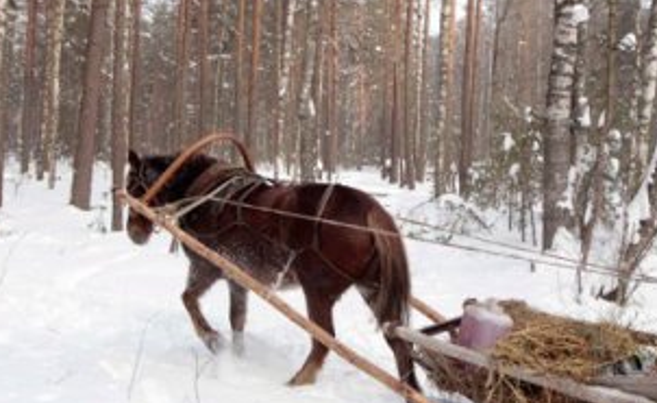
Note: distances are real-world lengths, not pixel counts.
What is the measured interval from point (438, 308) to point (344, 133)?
37.2 m

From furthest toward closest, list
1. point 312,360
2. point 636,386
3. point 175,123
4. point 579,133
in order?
point 175,123 → point 579,133 → point 312,360 → point 636,386

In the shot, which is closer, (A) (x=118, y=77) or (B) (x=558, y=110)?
(B) (x=558, y=110)

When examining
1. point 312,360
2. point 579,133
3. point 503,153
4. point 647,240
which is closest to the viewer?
point 312,360

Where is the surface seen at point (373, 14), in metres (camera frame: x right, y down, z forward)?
(2.08, -8.48, 32.81)

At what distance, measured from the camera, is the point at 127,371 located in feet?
16.3

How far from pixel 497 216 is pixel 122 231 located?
7172 millimetres

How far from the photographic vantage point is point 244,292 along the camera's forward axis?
5.93m

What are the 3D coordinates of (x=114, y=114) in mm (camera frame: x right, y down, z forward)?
(-3839, -1593, 14094)

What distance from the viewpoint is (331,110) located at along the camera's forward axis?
76.1 feet

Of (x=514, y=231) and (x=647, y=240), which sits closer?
(x=647, y=240)

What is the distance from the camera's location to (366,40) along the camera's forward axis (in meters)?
33.8

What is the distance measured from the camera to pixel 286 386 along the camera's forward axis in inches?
198

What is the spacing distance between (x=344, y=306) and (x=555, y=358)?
4.47 m

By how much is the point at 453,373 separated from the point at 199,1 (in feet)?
61.1

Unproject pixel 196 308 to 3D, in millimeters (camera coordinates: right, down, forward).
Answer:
(-1002, 838, 5901)

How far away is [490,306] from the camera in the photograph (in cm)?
438

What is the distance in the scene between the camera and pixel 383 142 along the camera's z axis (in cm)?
3209

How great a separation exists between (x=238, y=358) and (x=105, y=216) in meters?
9.51

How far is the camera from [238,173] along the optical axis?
5.97m

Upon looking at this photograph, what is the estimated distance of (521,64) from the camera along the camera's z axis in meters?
34.1

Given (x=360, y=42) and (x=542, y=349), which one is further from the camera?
(x=360, y=42)

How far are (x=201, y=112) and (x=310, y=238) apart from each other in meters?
13.6
